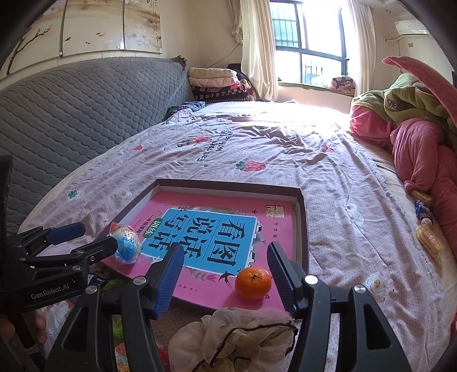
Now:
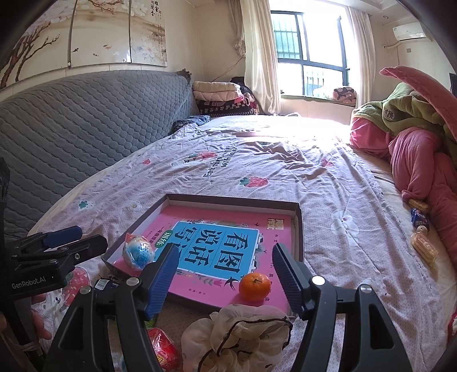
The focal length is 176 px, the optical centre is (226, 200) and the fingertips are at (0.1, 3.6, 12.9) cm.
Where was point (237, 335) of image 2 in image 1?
[234, 343]
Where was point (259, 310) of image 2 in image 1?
[258, 313]
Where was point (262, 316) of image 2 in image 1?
[263, 321]
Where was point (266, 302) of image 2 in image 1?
[266, 301]
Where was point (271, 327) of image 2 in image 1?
[273, 333]
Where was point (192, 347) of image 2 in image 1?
[181, 357]
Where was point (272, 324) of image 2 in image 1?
[275, 330]
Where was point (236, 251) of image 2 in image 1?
[232, 242]
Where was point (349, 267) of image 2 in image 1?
[356, 260]
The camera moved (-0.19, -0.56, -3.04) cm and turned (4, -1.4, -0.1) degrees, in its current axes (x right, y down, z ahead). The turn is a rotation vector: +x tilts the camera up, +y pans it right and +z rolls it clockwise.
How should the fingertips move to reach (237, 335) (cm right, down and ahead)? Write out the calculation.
Match in image 1: (234, 343)
Lens distortion: large, but it has little effect on this depth
Corrected for the turn = (234, 343) rotated by (-4, 1.4, 0.1) degrees = (239, 365)
Parallax in y = 365 − 335 = 30 px
Pixels from centre = 365 − 200 = 165 px
Depth = (focal length × move down − pixels from centre × move ahead) / parallax = (176 × (-0.56) − 165 × (-3.04)) / 30 = (-98.56 − (-501.6)) / 30 = 403.04 / 30 = 13.4 cm
Right of the camera ≈ 1.1 cm
Down from the camera ≈ 13.2 cm
Offset = (right, down, depth) − fingertips = (1.1, 13.2, 13.4) − (0.1, 3.6, 12.9) = (1.0, 9.6, 0.5) cm
Would closing now pinch that exact spot? no
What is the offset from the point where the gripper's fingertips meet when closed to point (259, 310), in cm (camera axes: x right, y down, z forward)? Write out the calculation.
Match in image 1: (258, 313)
Lens distortion: large, but it has little effect on this depth
Corrected for the turn = (258, 313) rotated by (-4, 1.4, 0.1) degrees = (264, 332)
Parallax in y = 332 − 310 = 22 px
Pixels from centre = 332 − 200 = 132 px
Depth = (focal length × move down − pixels from centre × move ahead) / parallax = (176 × (-0.56) − 132 × (-3.04)) / 22 = (-98.56 − (-401.28)) / 22 = 302.72 / 22 = 13.8 cm
Right of the camera ≈ 3.0 cm
Down from the camera ≈ 10.2 cm
Offset = (right, down, depth) − fingertips = (3.0, 10.2, 13.8) − (0.1, 3.6, 12.9) = (2.9, 6.6, 0.9) cm
Would closing now pinch that exact spot? no
